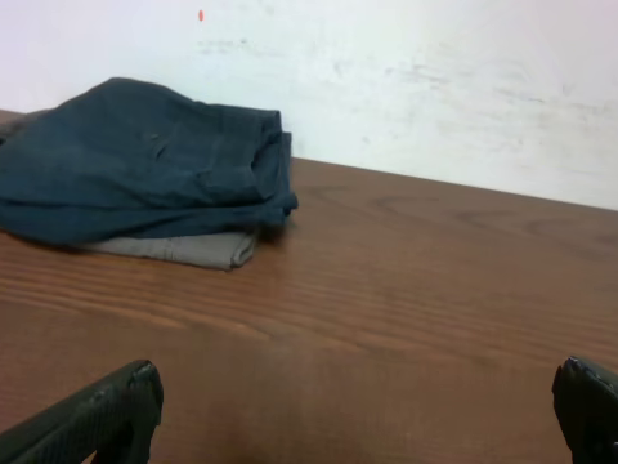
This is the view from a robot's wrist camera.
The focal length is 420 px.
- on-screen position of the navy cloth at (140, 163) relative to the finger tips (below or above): above
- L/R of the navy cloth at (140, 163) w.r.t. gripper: left
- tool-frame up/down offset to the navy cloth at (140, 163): 4.3 cm down
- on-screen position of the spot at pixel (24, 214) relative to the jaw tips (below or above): above
